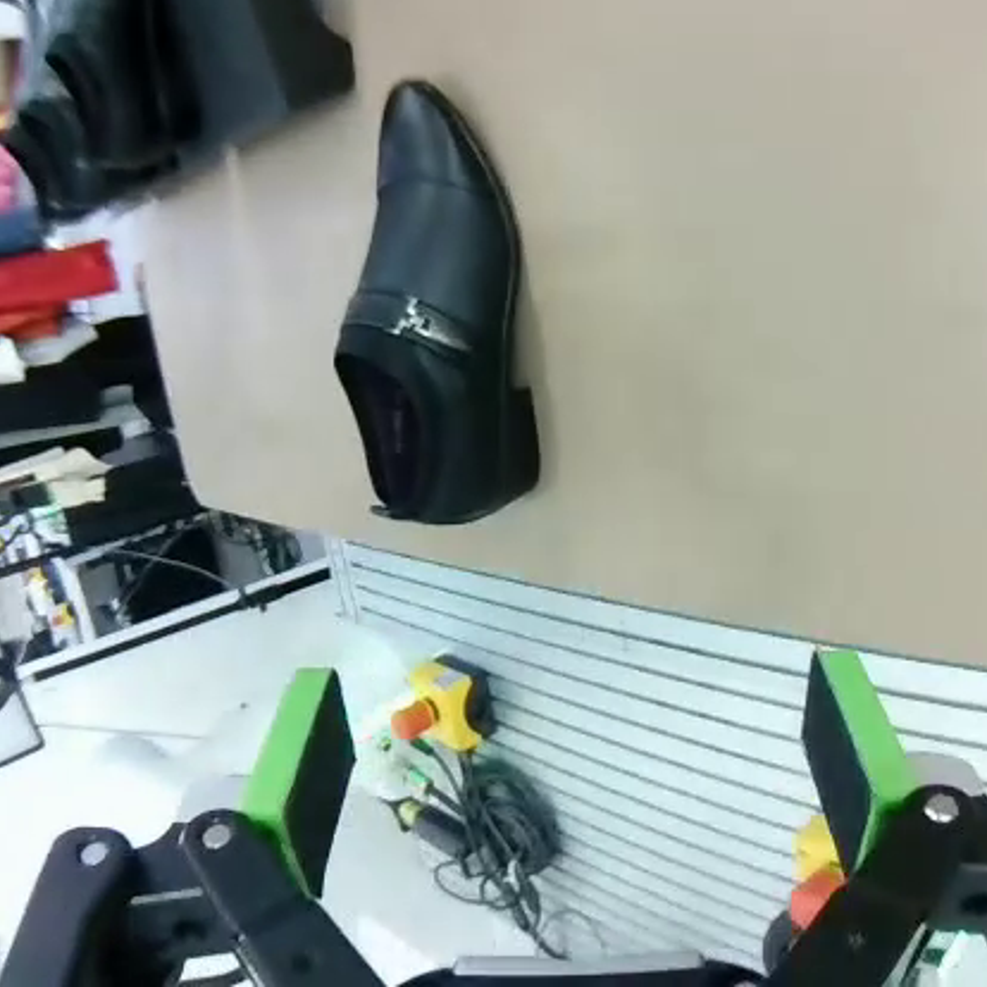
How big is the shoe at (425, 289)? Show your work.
Actual size ≈ 27.0 cm
Endpoints: (407, 81), (446, 523)
Size in pixels = √((446 - 407)² + (523 - 81)²) = 444 px
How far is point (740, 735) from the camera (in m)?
0.666
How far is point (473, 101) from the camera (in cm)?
50.8
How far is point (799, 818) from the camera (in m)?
0.638
